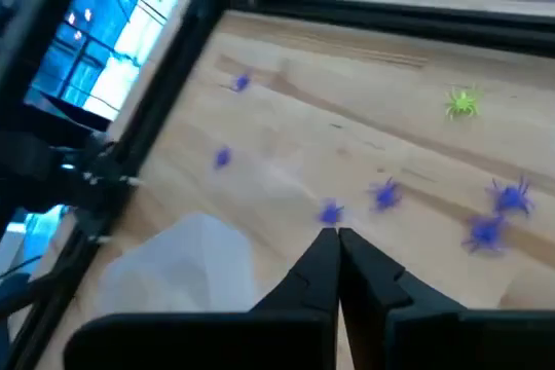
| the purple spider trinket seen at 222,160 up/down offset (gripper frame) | 6.7 centimetres down |
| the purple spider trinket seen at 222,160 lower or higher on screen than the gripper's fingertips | higher |
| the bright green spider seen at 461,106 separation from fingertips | 22.0 centimetres |
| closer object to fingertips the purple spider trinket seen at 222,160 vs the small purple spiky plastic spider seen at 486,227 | the small purple spiky plastic spider |
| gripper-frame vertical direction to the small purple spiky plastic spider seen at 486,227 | down |
